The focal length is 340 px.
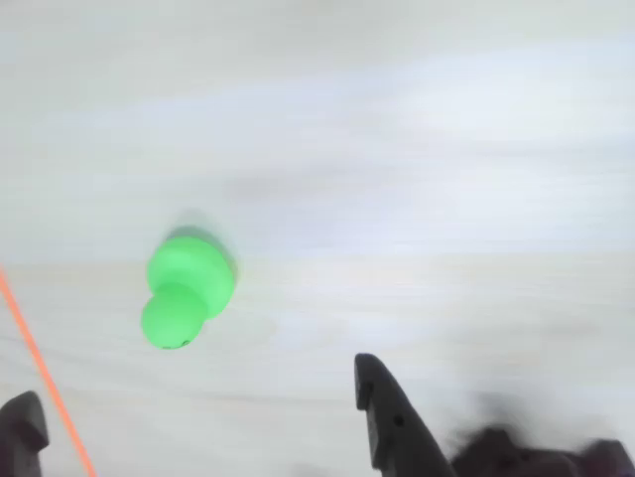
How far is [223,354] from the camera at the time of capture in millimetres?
281

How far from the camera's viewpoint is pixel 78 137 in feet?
0.86

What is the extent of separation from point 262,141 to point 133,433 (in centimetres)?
28.5

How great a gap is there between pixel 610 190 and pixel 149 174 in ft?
0.99

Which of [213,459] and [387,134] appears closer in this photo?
[387,134]

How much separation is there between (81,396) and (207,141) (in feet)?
0.86

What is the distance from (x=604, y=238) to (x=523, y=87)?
0.10m

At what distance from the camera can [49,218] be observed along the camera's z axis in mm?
284

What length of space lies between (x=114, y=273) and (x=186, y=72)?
165 mm

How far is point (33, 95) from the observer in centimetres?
26.2

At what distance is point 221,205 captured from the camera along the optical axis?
0.25 meters

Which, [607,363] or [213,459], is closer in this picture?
[607,363]

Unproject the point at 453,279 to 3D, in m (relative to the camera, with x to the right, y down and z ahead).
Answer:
(0.110, 0.012, 0.231)

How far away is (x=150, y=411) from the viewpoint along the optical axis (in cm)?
31.0

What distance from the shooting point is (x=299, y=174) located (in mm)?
235

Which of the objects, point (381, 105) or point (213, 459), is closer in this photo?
point (381, 105)

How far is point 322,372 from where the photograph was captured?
26.8 cm

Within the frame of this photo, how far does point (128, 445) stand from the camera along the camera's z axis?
32.5 centimetres

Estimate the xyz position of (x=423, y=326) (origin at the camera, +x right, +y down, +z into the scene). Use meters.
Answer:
(0.094, 0.046, 0.243)

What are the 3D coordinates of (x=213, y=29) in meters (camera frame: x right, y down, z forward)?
(-0.049, -0.150, 0.224)

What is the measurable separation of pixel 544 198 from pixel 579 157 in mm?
29
